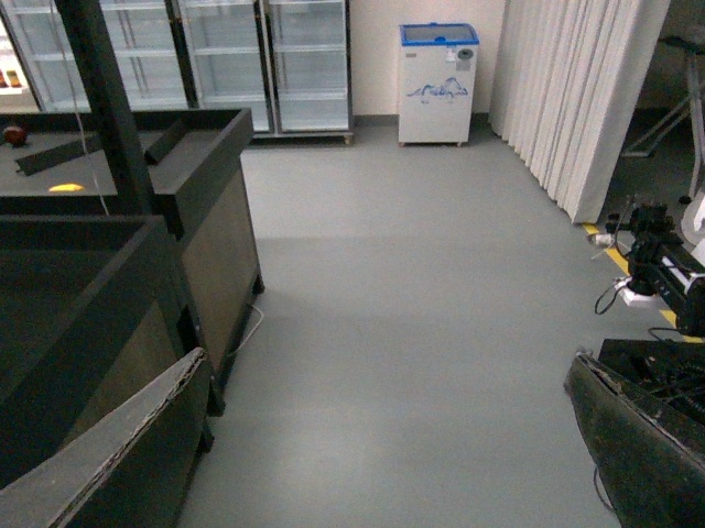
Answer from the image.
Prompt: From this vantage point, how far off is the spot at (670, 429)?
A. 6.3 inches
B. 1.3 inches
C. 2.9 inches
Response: C

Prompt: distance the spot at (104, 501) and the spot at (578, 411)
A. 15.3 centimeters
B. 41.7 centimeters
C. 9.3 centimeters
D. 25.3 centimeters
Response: C

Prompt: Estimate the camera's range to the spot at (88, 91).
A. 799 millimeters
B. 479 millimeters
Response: A

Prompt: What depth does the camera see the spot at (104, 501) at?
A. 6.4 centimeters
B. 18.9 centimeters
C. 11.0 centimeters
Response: A

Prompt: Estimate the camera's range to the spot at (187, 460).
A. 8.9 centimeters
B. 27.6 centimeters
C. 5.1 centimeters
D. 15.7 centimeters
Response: A

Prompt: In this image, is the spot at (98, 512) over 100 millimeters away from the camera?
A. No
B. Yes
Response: A

